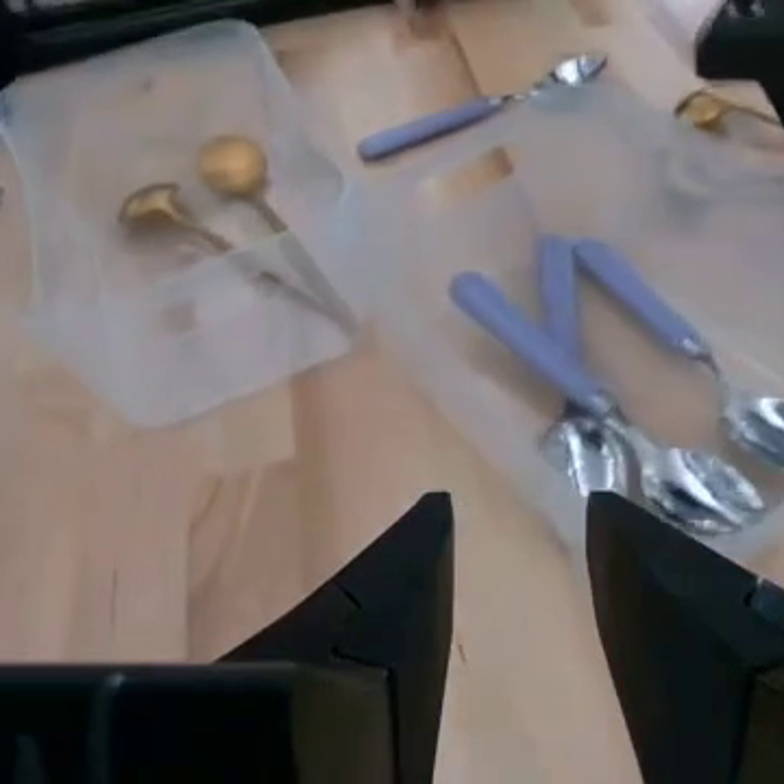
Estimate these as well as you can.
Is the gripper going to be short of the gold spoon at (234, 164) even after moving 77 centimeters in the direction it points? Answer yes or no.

No.

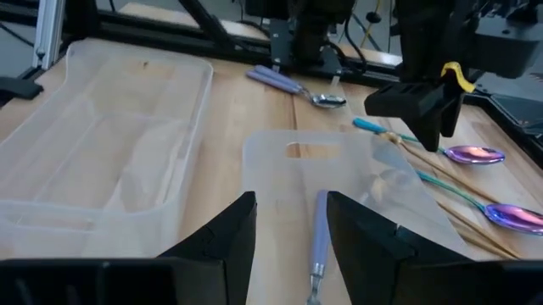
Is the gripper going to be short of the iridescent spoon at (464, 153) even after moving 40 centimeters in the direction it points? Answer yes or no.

No.

